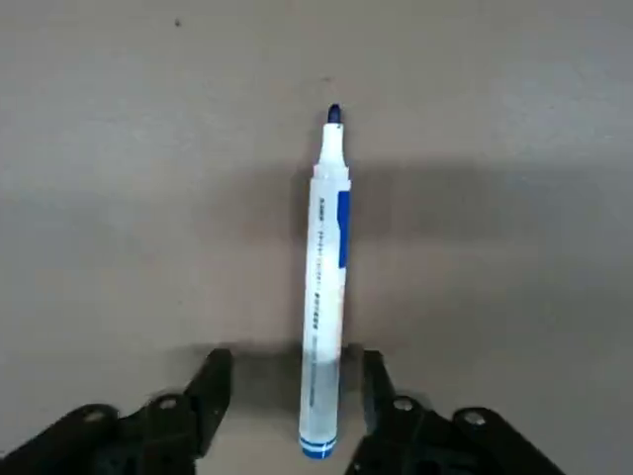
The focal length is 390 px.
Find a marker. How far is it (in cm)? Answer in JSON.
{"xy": [328, 212], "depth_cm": 13.5}
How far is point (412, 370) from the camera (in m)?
0.16
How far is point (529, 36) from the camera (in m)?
0.14
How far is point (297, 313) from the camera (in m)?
0.15
